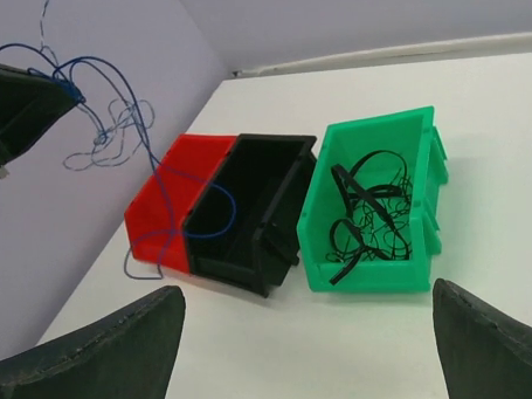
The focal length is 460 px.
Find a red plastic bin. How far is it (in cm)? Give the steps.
Location: (197, 156)
Endpoints: (150, 262), (195, 135)
Size in the image = sqrt((195 - 150)**2 + (262 - 135)**2) = 135 px
Actual size ~ 18.1 cm
Depth = focal length * actual size / size in the image = 460 * 18.1 / 135 = 61.7 cm
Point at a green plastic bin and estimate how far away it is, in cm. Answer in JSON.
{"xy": [407, 132], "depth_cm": 47.9}
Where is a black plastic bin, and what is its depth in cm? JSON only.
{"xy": [267, 170], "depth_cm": 60.3}
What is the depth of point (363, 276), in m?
0.428
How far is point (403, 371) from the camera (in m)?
0.398
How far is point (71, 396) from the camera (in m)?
0.083
